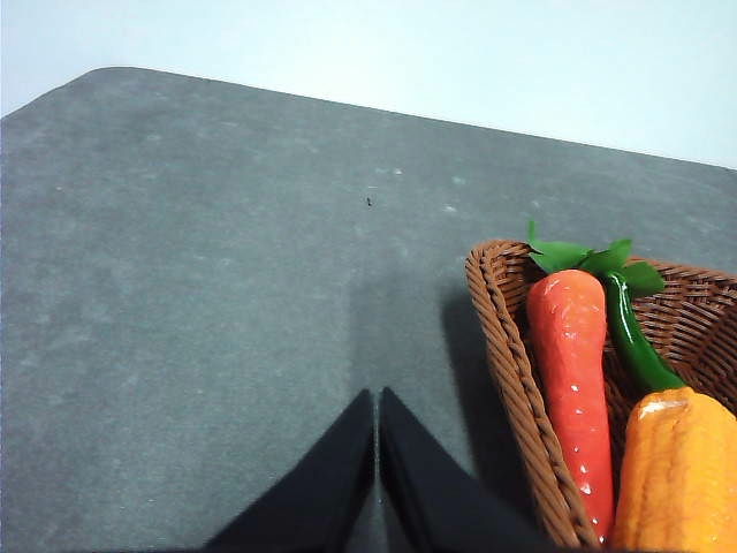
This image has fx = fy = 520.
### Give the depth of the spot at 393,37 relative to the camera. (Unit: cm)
67.1cm.

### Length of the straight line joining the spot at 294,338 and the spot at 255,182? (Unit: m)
0.210m.

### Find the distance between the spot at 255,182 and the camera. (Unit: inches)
18.7in.

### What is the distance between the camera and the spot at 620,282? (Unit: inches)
12.0in.

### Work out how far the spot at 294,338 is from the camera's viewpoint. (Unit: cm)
31.5cm.

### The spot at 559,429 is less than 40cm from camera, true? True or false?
True.

